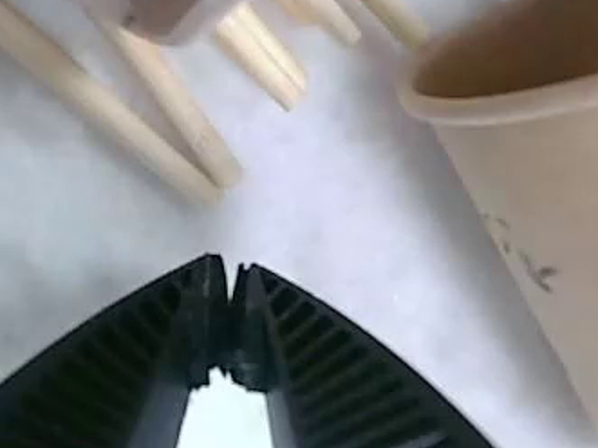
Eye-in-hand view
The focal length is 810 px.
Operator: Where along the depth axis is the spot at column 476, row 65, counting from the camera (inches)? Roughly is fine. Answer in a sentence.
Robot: In this image, the depth of the spot at column 476, row 65 is roughly 6 in.
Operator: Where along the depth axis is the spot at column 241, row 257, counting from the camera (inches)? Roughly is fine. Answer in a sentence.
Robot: In this image, the depth of the spot at column 241, row 257 is roughly 6 in.
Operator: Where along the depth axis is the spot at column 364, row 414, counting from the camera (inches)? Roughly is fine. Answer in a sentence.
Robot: In this image, the depth of the spot at column 364, row 414 is roughly 4 in.
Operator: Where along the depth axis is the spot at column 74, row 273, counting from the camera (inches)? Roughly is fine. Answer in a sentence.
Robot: In this image, the depth of the spot at column 74, row 273 is roughly 5 in.
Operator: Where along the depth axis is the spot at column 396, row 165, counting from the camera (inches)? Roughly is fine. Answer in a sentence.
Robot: In this image, the depth of the spot at column 396, row 165 is roughly 6 in.
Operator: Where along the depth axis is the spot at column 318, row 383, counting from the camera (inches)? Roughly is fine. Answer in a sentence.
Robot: In this image, the depth of the spot at column 318, row 383 is roughly 4 in.
